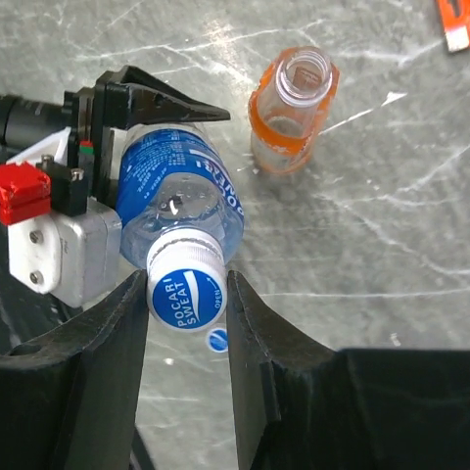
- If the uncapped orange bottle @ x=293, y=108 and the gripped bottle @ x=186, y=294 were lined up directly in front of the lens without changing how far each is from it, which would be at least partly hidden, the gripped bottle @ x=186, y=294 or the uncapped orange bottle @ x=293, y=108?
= the uncapped orange bottle
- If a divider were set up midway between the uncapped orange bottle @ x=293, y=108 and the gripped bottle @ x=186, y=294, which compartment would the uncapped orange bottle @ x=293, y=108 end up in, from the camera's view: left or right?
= right
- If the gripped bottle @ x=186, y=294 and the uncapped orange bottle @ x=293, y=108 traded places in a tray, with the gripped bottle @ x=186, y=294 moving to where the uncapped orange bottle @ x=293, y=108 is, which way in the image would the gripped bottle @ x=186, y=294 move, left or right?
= right
